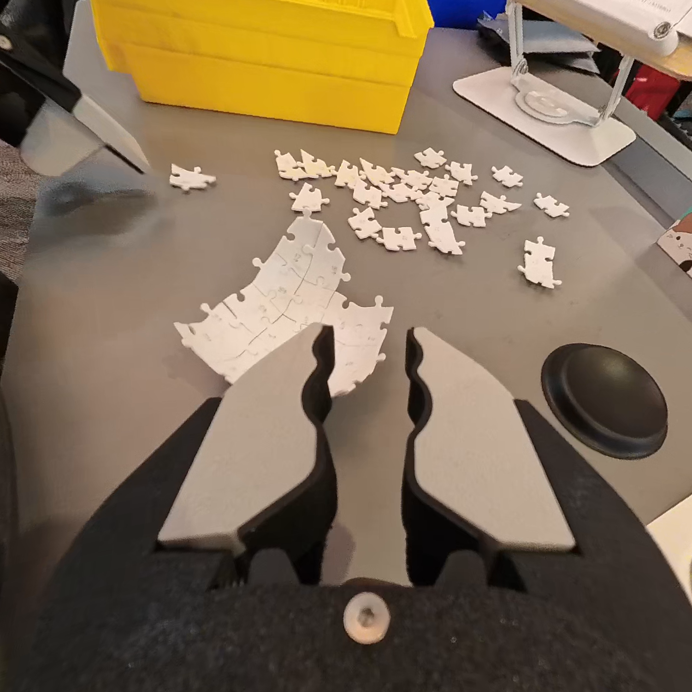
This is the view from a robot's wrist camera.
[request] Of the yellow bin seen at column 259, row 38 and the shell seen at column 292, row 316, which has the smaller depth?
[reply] shell
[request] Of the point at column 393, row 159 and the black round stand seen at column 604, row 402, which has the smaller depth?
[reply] black round stand seen at column 604, row 402
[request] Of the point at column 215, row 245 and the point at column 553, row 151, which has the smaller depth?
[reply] point at column 215, row 245
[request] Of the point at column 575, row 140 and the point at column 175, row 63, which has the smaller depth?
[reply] point at column 175, row 63
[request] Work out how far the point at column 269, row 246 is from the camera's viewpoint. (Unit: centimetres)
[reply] 30.6
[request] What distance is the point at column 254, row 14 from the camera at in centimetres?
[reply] 33.5
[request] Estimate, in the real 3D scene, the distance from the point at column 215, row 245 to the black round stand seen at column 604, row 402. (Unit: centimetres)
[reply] 30.3
